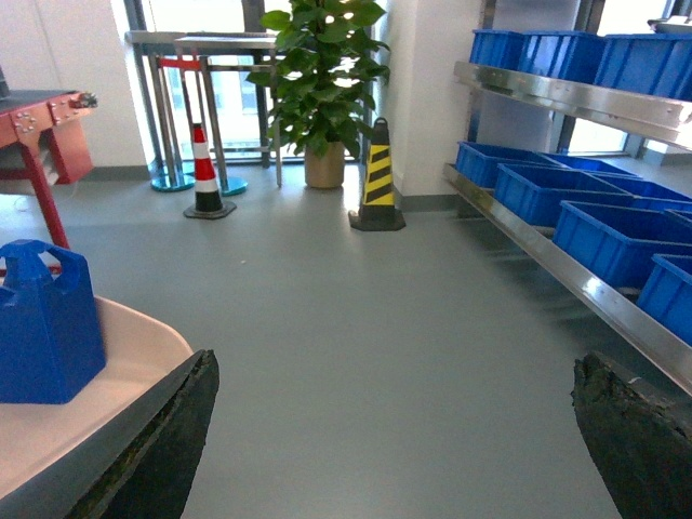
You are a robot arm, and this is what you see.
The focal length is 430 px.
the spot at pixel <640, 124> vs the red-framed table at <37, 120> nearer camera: the spot at pixel <640, 124>
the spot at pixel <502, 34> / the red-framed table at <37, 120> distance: 2.07 meters
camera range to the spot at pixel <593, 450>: 0.09 meters
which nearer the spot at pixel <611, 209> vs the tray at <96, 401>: the tray at <96, 401>
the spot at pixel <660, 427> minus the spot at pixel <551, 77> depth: -1.65 meters
